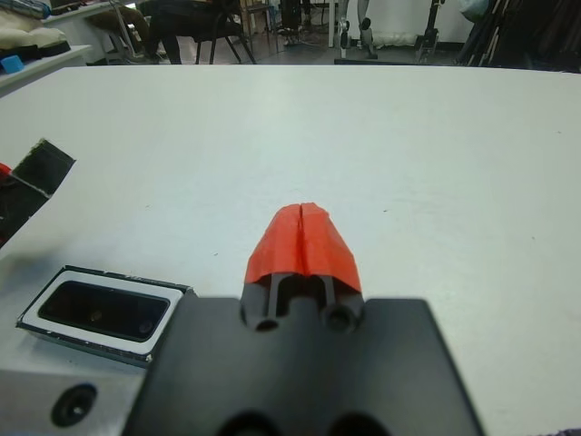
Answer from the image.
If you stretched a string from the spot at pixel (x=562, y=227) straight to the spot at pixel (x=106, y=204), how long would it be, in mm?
413 millimetres.
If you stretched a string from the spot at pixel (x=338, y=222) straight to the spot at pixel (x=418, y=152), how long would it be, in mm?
144 millimetres.
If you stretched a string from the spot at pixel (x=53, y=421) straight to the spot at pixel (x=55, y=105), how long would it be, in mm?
591 millimetres.
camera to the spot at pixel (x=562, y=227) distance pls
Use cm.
21.2 centimetres.
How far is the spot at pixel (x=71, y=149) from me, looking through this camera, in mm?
368 millimetres.
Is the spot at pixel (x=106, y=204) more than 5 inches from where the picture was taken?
Yes.
